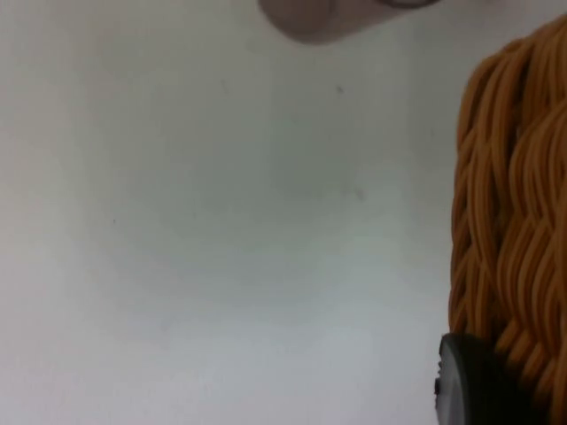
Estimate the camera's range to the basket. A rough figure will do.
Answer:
Measured from the camera, the basket is 94 millimeters away.
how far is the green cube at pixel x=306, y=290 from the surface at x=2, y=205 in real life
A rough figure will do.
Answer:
I'd need a view that shows the green cube, and this one doesn't.
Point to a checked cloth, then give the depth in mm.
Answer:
I can't tell, because I don't see any checked cloth.
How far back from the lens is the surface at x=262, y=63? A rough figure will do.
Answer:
The camera is separated from the surface at x=262, y=63 by 288 millimeters.
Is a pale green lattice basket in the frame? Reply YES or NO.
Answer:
NO.
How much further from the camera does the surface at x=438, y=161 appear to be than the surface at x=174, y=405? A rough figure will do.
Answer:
The distance from the camera to the surface at x=438, y=161 minus the distance to the surface at x=174, y=405 comes out to 46 millimeters.
